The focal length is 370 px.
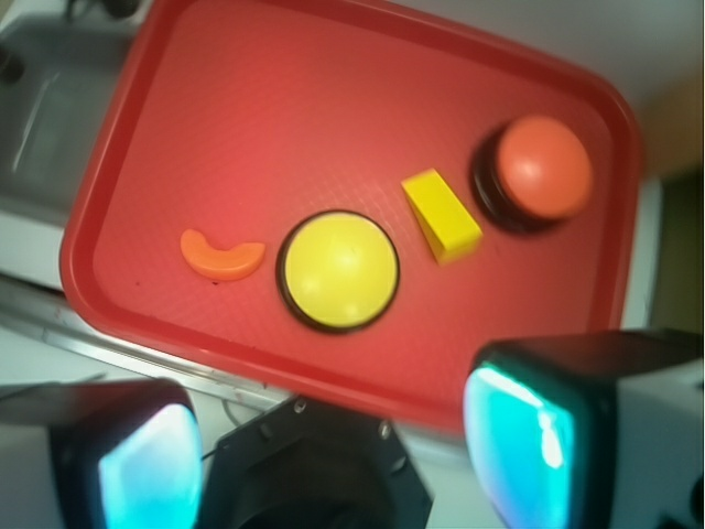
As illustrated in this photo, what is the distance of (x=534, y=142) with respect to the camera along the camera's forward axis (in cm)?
23.7

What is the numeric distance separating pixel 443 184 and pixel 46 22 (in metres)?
0.367

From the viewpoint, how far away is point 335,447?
0.773 ft

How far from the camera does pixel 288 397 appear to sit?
253 millimetres

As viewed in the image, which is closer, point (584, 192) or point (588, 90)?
point (584, 192)

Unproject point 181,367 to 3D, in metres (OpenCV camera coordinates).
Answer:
(-0.108, 0.068, 0.251)

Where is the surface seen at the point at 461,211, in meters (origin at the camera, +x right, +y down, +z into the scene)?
(0.089, -0.041, 0.254)

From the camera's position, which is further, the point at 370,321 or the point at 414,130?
the point at 414,130

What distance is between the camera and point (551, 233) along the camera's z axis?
27.5 centimetres

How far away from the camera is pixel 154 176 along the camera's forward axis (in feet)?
0.863

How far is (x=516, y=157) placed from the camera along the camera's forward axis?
0.237 meters

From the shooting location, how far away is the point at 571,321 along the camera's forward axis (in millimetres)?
269

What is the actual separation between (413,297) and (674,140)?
9.37 inches

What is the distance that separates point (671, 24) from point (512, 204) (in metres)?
0.208

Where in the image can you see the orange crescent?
[221, 255]

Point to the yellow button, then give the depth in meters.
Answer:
(337,271), 0.228 meters

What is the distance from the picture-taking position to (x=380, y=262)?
0.760 feet

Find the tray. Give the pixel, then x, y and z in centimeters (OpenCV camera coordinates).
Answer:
[331,65], at (-0.3, -16.0, 27.9)

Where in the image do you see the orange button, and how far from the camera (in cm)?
(541, 168), 23.6 cm

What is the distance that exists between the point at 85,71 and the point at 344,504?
1.211ft
